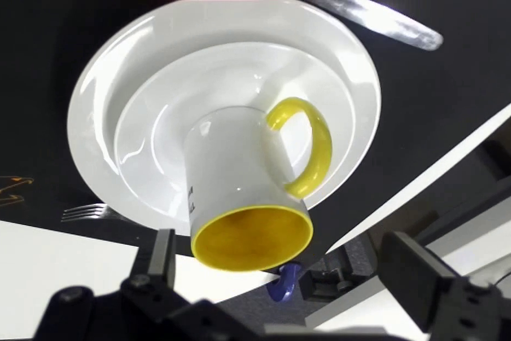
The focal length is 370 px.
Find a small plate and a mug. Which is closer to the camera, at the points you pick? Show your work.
Small plate: pixel (236, 74), depth ≈ 25.8 cm
Mug: pixel (262, 200), depth ≈ 22.4 cm
Depths: 22.4 < 25.8
Closer to the camera: mug
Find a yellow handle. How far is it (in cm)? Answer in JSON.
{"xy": [294, 105], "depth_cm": 26.2}
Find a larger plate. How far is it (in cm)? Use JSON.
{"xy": [187, 26], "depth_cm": 22.3}
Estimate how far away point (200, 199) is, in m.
0.247
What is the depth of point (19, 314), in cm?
56.9
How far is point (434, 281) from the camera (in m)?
0.120
